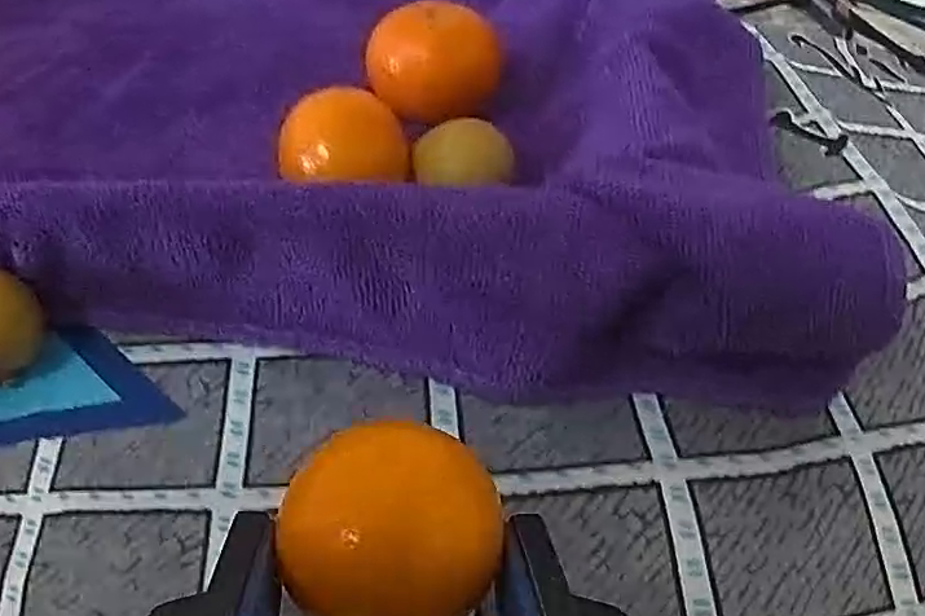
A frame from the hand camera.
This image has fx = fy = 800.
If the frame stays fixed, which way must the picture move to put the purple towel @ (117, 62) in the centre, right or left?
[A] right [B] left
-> A
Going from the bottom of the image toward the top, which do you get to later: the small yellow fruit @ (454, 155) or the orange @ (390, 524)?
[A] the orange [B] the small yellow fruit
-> B
